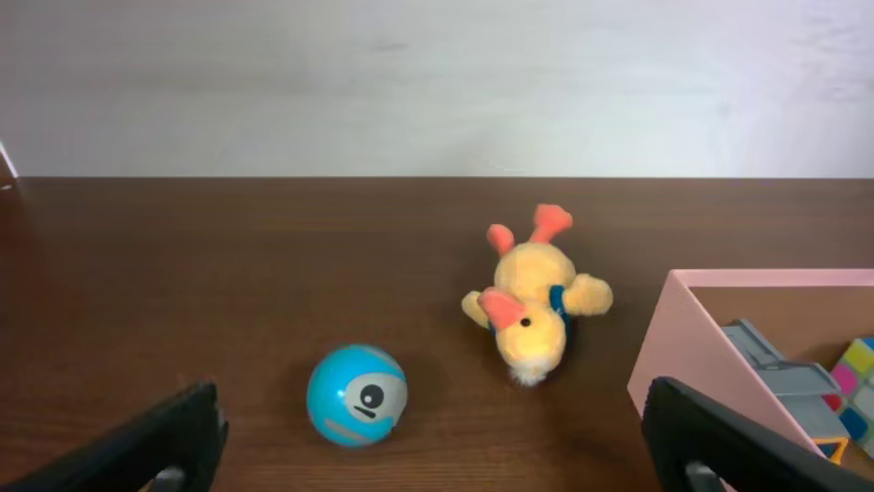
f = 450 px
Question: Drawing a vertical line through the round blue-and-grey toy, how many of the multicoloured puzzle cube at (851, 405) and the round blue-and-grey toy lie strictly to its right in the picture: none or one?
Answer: one

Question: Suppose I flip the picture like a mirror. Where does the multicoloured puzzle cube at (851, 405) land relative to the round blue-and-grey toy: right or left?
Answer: left

